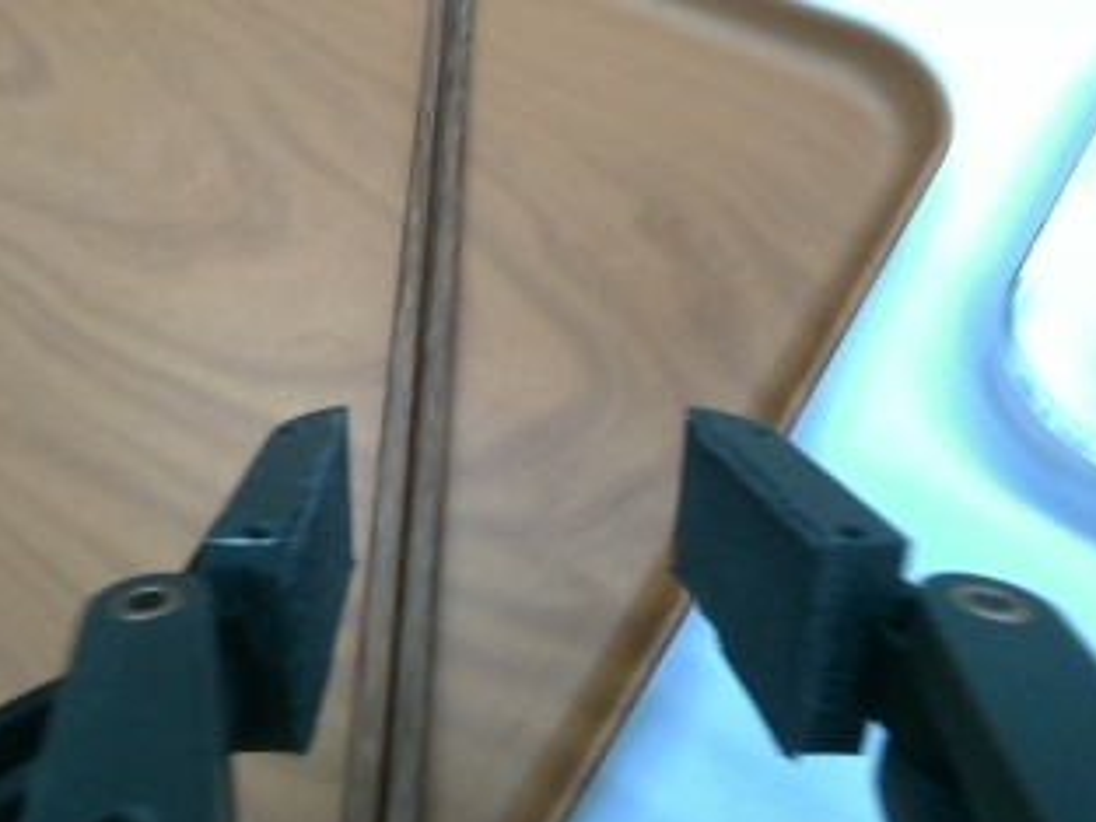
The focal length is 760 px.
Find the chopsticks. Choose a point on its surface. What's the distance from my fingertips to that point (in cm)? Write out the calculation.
Where the fingertips would meet: pixel (510, 463), depth ≈ 11.2 cm
Chopsticks: pixel (428, 264), depth ≈ 18.4 cm
Forward = object depth − fingertip depth = 18.4 − 11.2 = 7.2 cm
Right of the fingertips ≈ -1.4 cm
Down from the fingertips ≈ -4.4 cm
Total distance = √(forward² + right² + down²) = √(7.2² + (-1.4)² + (-4.4)²) = 8.6 cm
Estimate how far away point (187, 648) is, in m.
0.061
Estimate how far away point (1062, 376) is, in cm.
16.2
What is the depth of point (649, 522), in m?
0.153
